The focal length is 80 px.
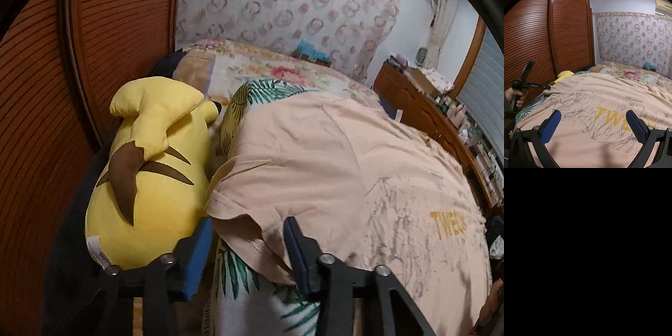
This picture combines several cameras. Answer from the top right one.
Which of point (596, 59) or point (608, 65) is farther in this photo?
point (596, 59)

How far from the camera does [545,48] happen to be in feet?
2.688

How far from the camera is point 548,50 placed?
2.804ft

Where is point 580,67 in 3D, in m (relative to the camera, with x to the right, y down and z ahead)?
(-0.129, -0.276, 1.338)

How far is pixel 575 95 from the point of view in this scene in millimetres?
367

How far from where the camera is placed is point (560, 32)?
0.867 meters

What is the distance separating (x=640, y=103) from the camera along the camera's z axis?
267mm

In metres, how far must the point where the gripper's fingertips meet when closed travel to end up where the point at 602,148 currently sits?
0.128

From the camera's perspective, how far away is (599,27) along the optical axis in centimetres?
188.7

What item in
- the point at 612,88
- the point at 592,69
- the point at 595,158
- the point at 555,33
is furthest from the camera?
the point at 592,69

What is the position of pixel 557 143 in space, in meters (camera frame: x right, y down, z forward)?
(-0.095, 0.170, 0.182)

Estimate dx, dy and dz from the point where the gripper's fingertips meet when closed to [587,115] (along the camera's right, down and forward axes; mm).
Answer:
(-11, 63, 139)

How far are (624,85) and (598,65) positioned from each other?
99.8 centimetres

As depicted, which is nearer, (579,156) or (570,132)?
(579,156)

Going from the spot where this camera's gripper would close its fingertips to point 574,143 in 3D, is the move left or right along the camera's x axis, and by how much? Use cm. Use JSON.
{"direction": "left", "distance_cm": 5.0}

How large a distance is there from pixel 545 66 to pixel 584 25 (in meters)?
0.908

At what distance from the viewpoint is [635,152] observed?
0.126 meters

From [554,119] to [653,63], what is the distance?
2.125 meters

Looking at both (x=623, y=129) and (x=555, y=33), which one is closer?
(x=623, y=129)

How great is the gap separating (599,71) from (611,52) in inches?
47.51

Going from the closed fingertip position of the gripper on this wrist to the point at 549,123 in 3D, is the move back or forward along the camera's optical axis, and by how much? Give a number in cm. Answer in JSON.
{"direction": "back", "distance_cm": 4.7}

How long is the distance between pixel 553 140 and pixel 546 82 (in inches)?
35.80

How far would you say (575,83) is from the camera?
0.450 meters

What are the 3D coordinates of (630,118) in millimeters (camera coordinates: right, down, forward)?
(58, 47, 95)

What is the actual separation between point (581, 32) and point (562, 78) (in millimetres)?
895

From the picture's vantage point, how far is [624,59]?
1.907 meters

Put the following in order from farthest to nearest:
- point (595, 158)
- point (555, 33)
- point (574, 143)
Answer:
point (555, 33)
point (574, 143)
point (595, 158)
